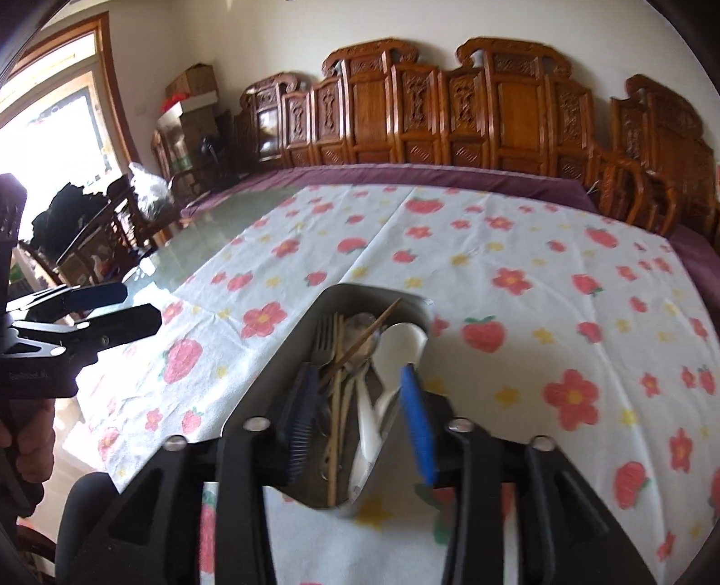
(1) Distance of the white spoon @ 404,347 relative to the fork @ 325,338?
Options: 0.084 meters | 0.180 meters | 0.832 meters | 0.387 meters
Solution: 0.084 meters
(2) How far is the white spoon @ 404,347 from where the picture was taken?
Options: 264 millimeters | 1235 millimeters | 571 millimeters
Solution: 264 millimeters
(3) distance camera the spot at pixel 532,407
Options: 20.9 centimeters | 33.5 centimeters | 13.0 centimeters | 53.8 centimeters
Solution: 20.9 centimeters
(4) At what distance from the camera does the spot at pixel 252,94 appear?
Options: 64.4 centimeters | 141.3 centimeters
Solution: 141.3 centimeters
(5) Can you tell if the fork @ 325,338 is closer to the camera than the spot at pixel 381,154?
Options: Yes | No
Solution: Yes
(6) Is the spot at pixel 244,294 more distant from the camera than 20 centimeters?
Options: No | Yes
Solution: Yes
